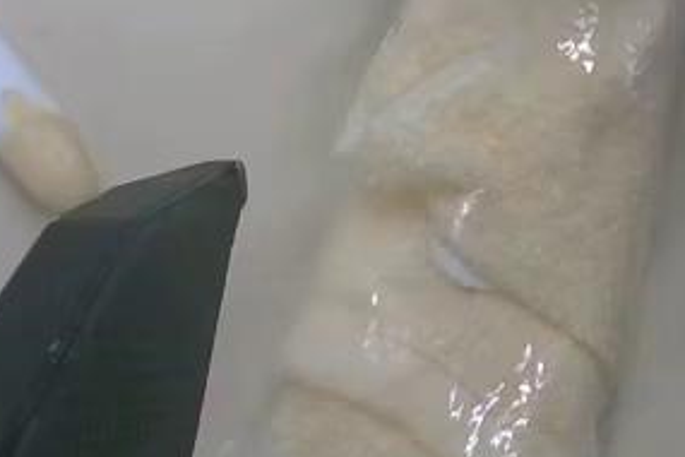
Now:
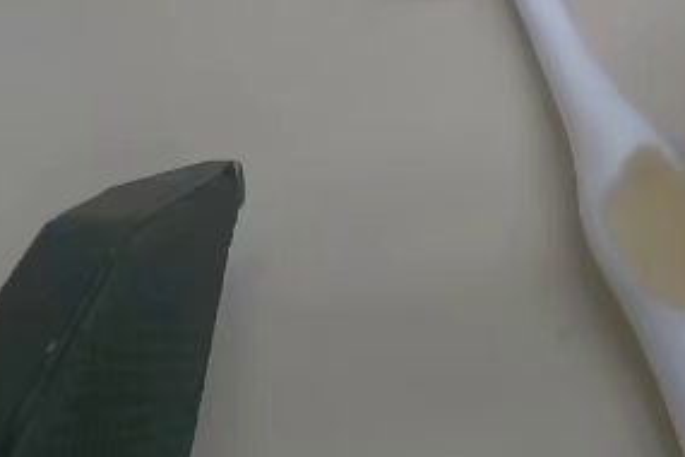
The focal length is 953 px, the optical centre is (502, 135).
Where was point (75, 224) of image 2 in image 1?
on the gripper
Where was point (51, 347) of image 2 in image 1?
on the gripper
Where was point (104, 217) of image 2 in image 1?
on the gripper
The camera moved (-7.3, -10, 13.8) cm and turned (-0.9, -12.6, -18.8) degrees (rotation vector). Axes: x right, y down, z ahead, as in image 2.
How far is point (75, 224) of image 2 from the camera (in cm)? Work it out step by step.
Same point in image 1: it moves with the camera, so can't triangulate
Estimated depth: about 7.3 cm
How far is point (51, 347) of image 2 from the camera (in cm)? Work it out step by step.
Same point in image 1: it moves with the camera, so can't triangulate
Estimated depth: about 6.1 cm
